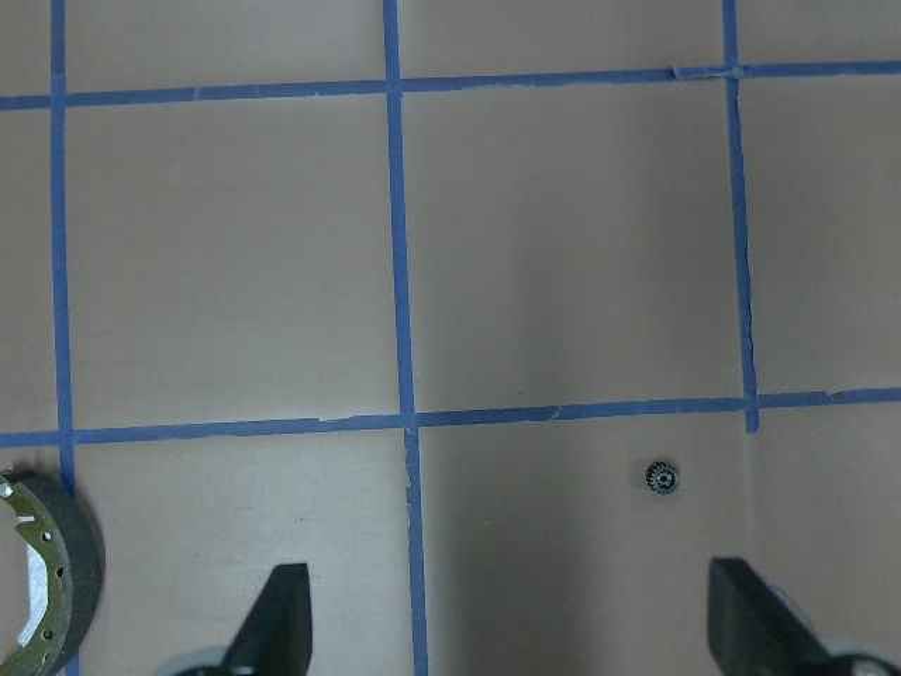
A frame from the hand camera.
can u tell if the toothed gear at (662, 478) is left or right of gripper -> Right
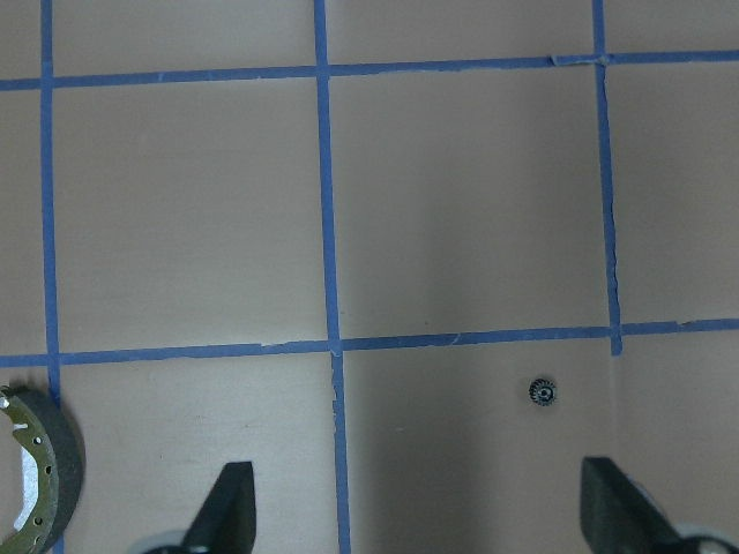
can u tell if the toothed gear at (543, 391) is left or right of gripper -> Right
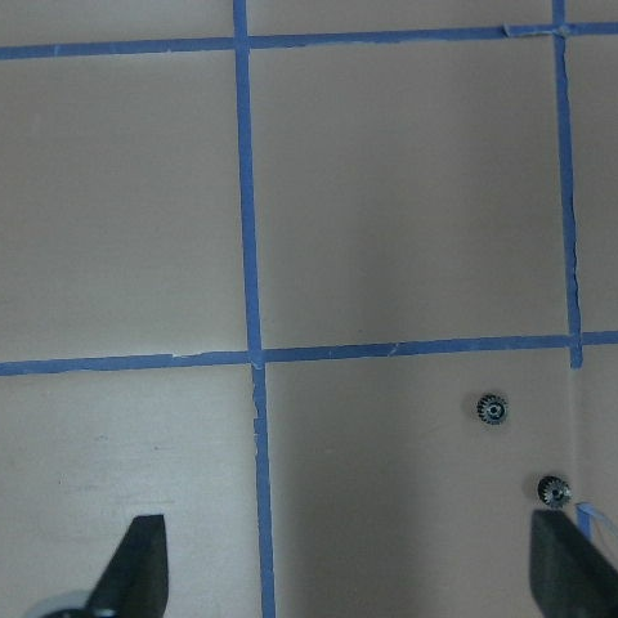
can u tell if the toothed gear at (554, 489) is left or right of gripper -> Right
